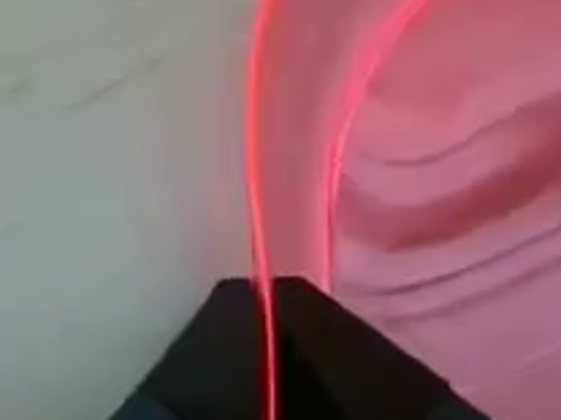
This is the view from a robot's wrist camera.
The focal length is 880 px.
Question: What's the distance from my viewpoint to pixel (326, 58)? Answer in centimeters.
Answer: It's about 12.9 cm away.

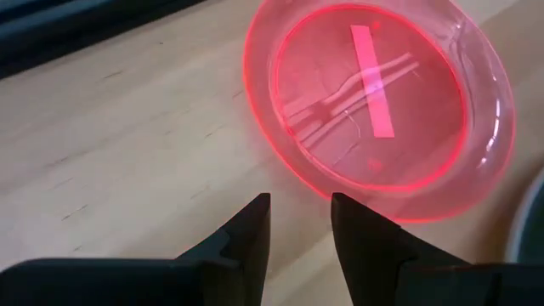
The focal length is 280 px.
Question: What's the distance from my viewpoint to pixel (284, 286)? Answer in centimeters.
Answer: It's about 12.2 cm away.

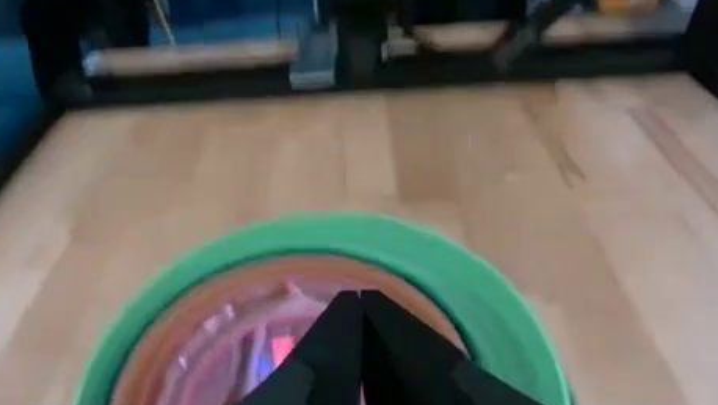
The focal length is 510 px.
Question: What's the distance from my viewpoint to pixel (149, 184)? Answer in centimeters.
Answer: It's about 45.9 cm away.

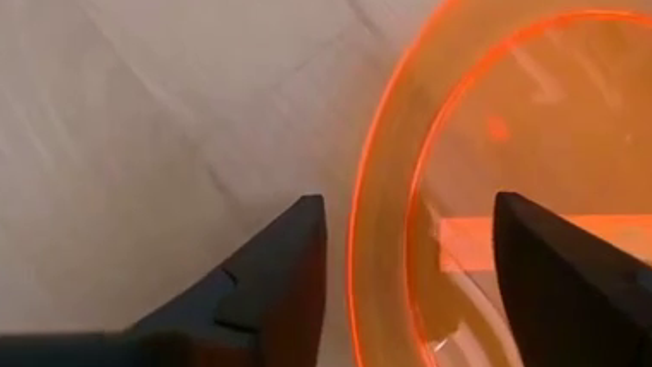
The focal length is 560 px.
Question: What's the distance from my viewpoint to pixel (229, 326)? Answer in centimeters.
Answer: It's about 6.3 cm away.

